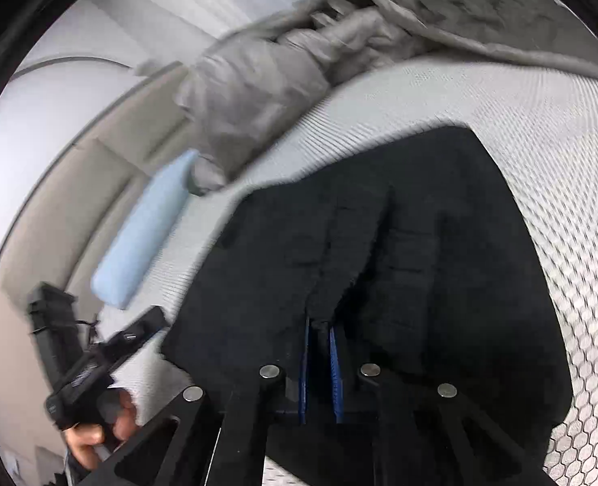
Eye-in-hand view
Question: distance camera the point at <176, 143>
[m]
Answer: Somewhere near 1.346 m.

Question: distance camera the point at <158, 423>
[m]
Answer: Somewhere near 0.048 m.

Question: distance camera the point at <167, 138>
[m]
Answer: Somewhere near 1.308 m.

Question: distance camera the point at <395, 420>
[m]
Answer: Somewhere near 0.049 m.

